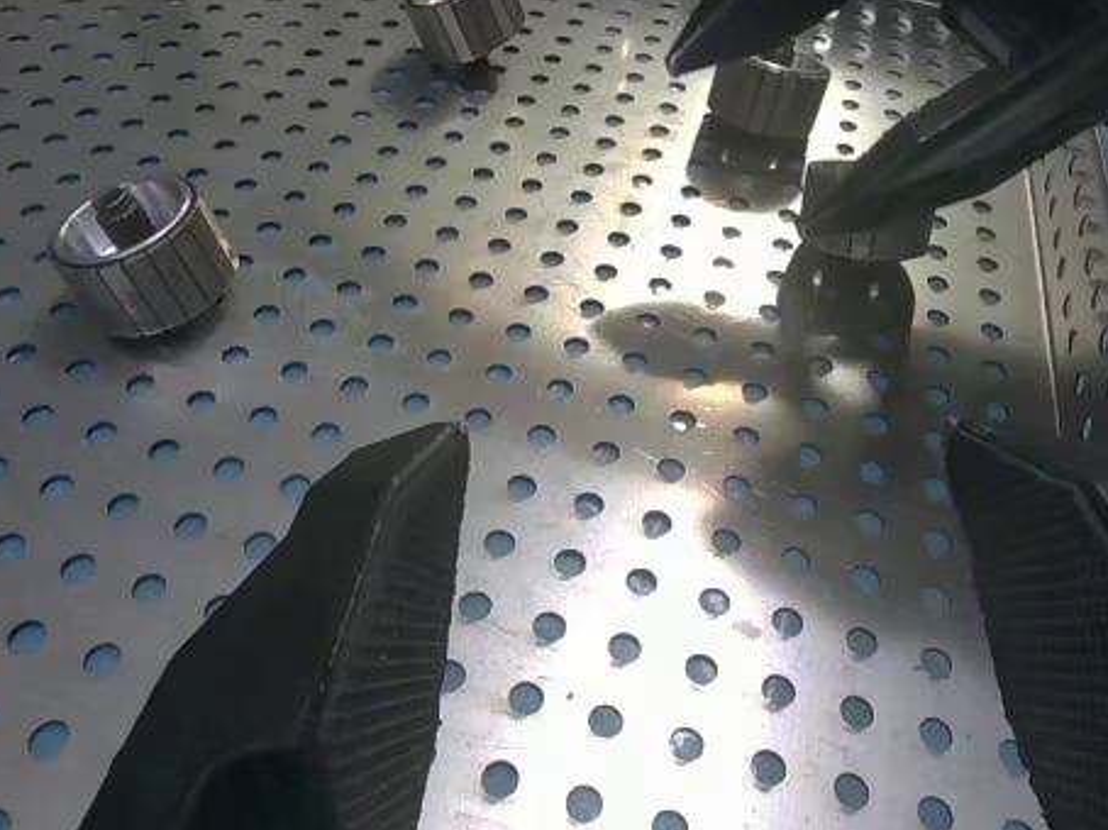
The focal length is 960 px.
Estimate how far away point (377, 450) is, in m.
0.092
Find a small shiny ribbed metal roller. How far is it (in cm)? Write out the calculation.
Position in the image: (142, 252)
Edges: (81, 299), (211, 213)
Span in the image = √((211 − 81)² + (299 − 213)²) = 156 px
Physical span ≈ 3.3 cm
Distance from the camera = focal length × physical span / span in the image = 960 × 3.3 / 156 = 20.3 cm
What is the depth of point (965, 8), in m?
0.234
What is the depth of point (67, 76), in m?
0.297
